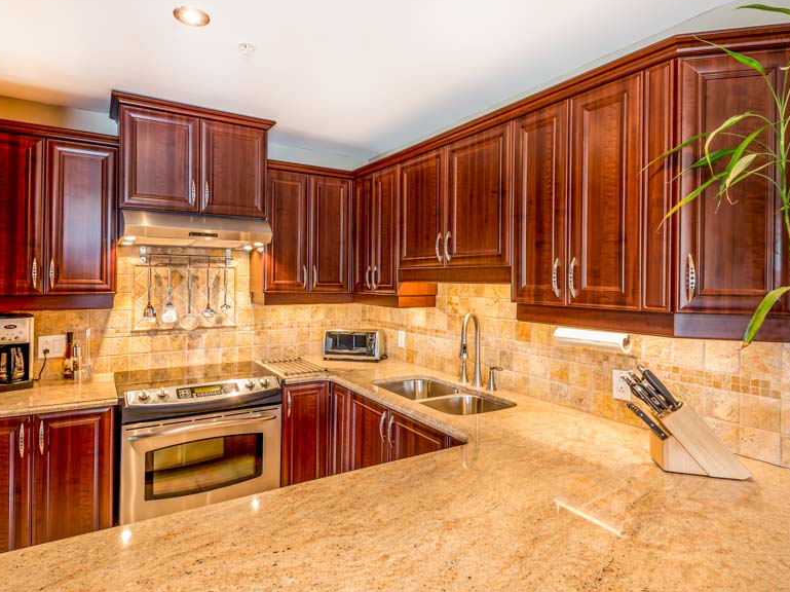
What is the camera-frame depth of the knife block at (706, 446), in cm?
148.8
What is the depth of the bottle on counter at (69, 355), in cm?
276.8
